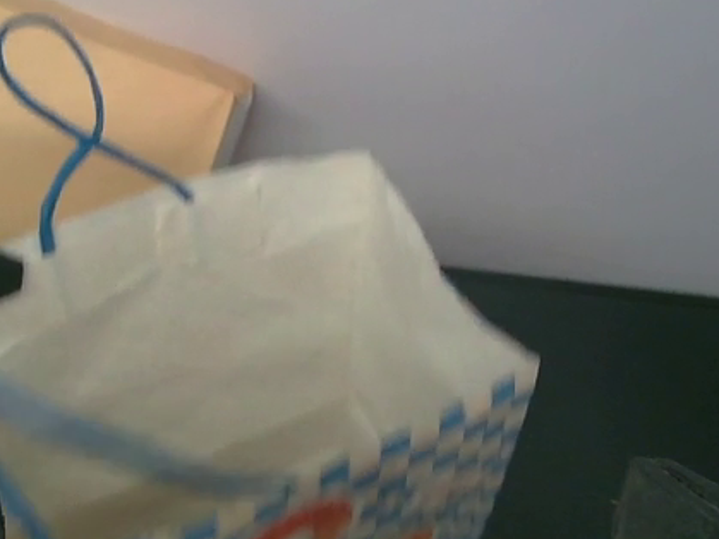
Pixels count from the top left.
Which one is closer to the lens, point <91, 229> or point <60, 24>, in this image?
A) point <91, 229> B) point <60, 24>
A)
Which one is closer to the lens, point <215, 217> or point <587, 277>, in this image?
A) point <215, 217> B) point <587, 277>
A)
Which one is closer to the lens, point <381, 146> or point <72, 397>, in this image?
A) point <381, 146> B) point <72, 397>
B)
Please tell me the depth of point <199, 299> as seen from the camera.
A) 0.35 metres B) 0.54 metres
A)
